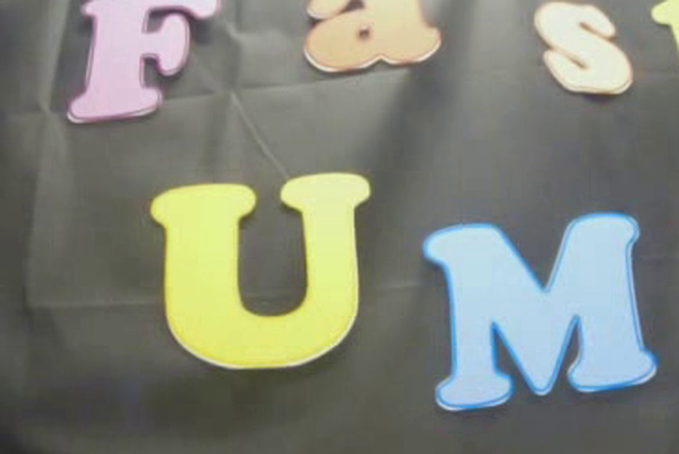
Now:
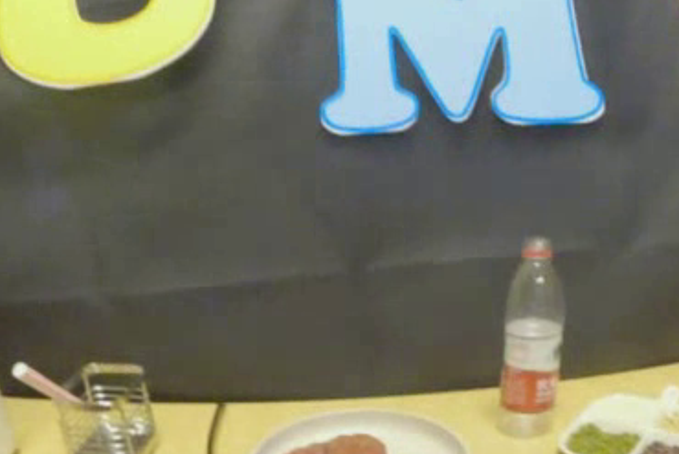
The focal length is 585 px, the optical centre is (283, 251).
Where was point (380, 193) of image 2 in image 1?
[484, 452]
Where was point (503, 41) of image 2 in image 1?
[578, 325]
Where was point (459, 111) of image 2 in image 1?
[543, 386]
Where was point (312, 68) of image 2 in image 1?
[429, 355]
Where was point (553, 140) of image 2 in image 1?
[615, 398]
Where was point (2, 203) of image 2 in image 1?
[168, 451]
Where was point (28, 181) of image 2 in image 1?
[193, 435]
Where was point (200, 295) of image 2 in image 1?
out of view
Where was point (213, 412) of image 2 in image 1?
out of view
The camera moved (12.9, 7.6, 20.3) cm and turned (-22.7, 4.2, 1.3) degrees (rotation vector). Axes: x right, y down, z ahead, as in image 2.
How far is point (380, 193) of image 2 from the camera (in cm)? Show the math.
Same point in image 1: (484, 452)
Lens distortion: too large to triangulate
Depth: about 70.3 cm
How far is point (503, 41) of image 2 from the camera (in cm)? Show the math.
Same point in image 1: (578, 325)
Lens distortion: too large to triangulate
Depth: about 66.8 cm
